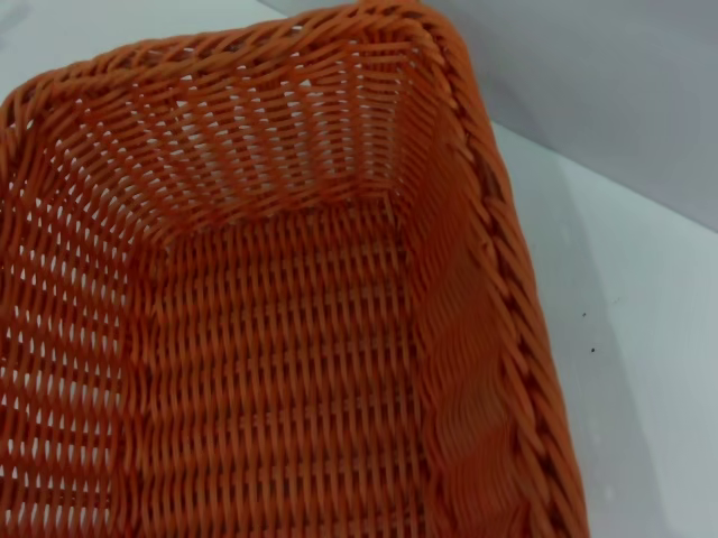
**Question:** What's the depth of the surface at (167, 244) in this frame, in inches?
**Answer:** I'd say 14.2 in.

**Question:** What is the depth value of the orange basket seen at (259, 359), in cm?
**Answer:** Roughly 32.3 cm.

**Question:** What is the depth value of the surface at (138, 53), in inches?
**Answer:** 11.2 in, roughly.

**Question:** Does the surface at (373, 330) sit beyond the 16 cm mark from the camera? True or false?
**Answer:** True

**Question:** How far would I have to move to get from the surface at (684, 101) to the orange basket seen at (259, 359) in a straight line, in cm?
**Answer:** Around 21.0 cm.

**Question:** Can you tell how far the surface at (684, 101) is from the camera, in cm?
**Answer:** Approximately 25.5 cm.

